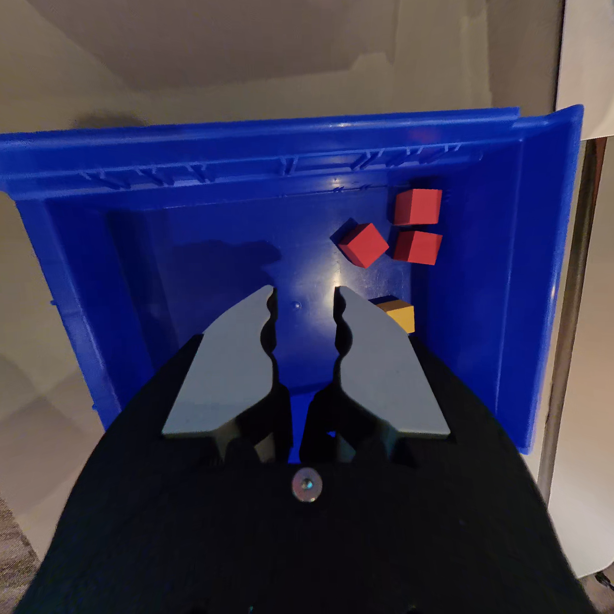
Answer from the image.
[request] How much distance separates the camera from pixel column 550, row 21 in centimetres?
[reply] Roughly 20.8 centimeters.
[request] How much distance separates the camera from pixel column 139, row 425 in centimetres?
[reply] Roughly 6.4 centimeters.
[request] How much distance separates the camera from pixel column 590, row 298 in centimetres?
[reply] Roughly 28.7 centimeters.
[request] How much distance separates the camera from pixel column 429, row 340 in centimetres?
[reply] Roughly 25.8 centimeters.
